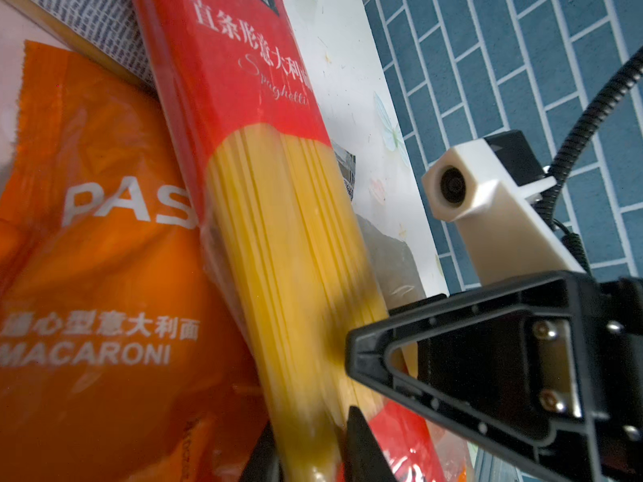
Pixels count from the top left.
the spot at (614,141) or the spot at (246,295) nearer to camera
A) the spot at (246,295)
B) the spot at (614,141)
A
What's the depth to the spot at (277,307)?
A) 5.0 centimetres
B) 7.7 centimetres
B
Now find how far the spot at (614,141) is from the spot at (246,295).
A) 28.4 centimetres
B) 51.2 centimetres
C) 92.4 centimetres
D) 15.8 centimetres
B
what depth is the spot at (459,129) at
A) 47.5 centimetres
B) 30.3 centimetres
C) 116.8 centimetres
D) 74.5 centimetres
A
